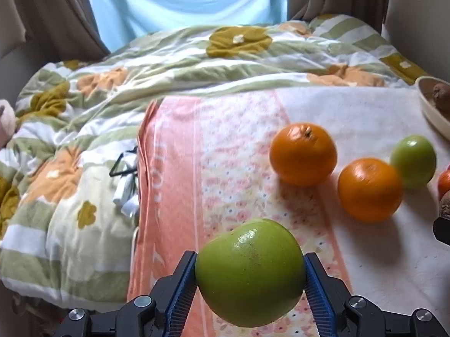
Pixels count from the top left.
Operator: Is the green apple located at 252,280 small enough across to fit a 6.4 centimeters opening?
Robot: yes
